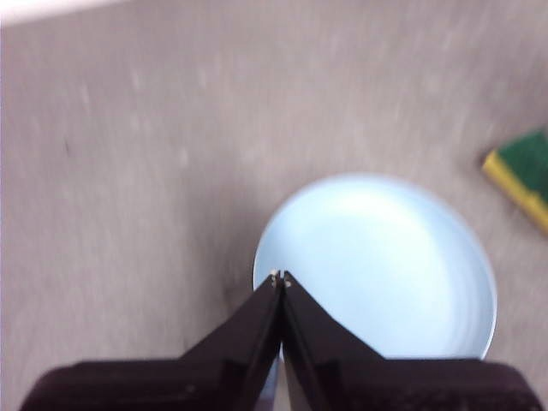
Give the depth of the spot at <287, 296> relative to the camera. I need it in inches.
Maybe 4 in.

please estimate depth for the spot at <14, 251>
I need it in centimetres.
Close to 37 cm.

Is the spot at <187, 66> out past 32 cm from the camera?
yes

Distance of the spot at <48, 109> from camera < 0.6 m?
yes

